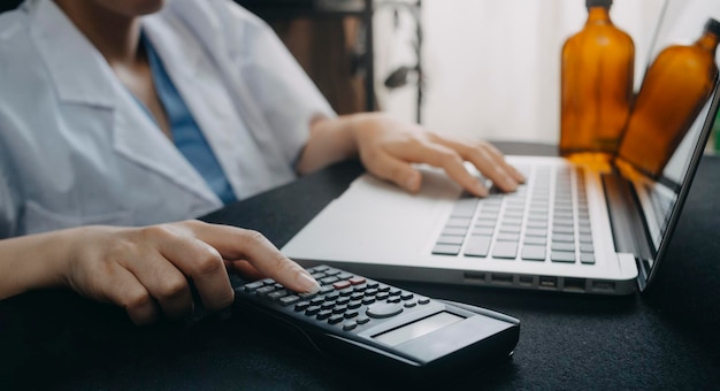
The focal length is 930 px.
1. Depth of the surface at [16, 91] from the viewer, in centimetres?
around 82.7 centimetres
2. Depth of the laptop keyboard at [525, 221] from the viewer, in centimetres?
around 66.3 centimetres
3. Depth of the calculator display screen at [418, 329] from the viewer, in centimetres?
around 49.8 centimetres
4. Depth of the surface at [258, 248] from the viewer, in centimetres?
around 56.9 centimetres
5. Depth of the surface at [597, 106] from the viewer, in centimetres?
around 87.6 centimetres
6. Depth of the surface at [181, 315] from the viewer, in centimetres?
around 54.7 centimetres
